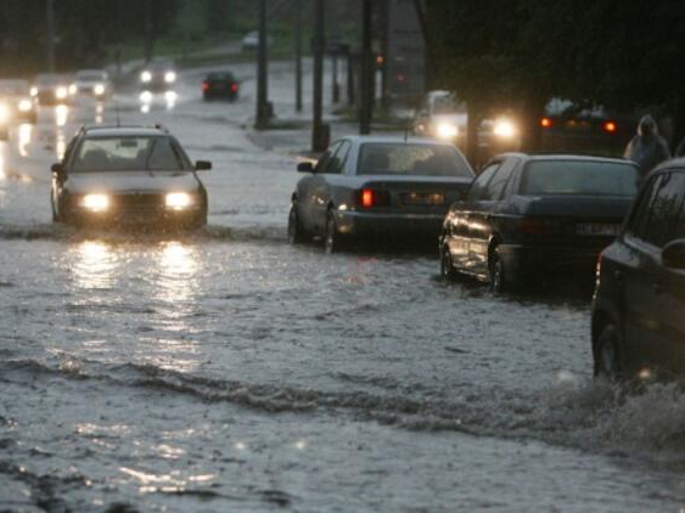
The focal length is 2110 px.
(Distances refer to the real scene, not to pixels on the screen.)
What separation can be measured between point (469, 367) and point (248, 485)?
4558mm

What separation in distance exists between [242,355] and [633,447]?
4410mm

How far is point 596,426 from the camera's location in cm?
1060

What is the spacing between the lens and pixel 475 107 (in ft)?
132

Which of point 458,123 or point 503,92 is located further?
point 458,123

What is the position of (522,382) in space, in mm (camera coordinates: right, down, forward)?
(1076, 753, 12633)

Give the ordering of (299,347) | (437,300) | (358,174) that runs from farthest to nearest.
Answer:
(358,174) → (437,300) → (299,347)

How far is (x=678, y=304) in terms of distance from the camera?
10122 mm

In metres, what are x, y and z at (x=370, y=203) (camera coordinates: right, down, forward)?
(0.31, -0.58, 23.19)

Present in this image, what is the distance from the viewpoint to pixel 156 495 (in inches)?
343

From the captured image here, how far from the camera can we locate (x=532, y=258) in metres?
18.0

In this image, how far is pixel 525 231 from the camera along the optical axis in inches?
711

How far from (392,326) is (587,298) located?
3.08 meters

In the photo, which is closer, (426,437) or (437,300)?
(426,437)

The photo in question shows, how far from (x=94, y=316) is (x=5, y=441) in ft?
20.6

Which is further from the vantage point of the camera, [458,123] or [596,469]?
[458,123]

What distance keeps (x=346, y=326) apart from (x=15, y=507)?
7.62 meters

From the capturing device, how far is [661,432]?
10.1 metres

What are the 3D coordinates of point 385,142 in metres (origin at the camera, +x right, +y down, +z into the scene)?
(0.49, -1.31, 24.33)

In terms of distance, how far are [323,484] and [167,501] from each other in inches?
30.7

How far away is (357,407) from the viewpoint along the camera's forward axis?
11453mm

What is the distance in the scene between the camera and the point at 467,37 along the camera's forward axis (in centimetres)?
3861

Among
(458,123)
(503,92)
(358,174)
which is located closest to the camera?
(358,174)
